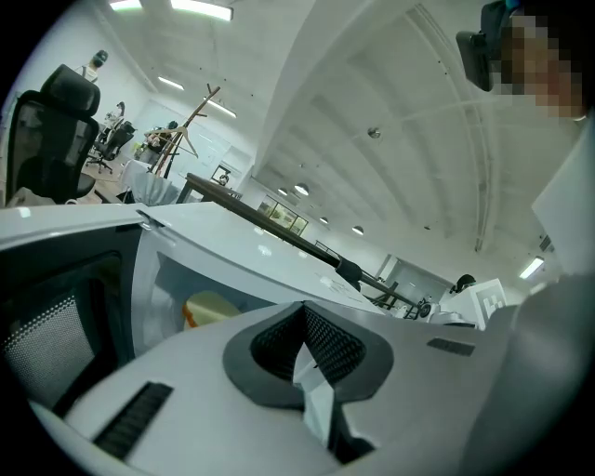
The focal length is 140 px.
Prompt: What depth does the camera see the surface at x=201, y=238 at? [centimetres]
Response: 13.3

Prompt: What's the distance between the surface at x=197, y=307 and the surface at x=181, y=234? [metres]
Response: 0.190

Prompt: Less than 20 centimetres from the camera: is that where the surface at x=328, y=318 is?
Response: yes

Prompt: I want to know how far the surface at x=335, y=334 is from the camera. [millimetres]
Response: 73

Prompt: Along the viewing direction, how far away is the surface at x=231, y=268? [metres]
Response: 0.136

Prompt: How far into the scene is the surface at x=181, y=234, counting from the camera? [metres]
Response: 0.113

